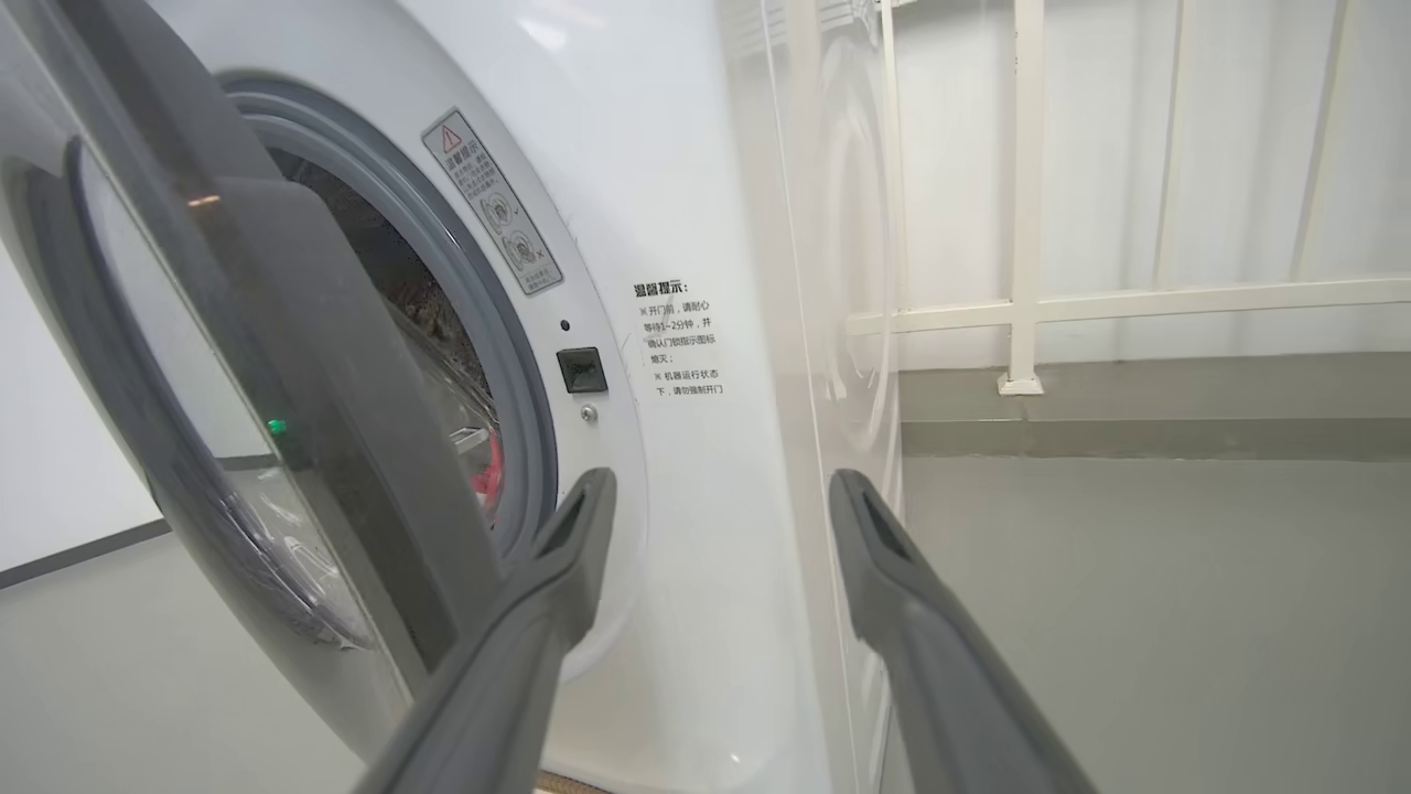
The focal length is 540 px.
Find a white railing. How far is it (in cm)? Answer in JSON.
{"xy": [1031, 310], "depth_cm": 86.9}
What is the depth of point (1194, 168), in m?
0.777
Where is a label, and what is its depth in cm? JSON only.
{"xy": [453, 141], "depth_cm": 22.5}
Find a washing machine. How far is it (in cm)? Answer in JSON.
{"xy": [590, 169], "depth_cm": 18.9}
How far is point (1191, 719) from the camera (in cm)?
45.9
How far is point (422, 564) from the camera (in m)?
0.151
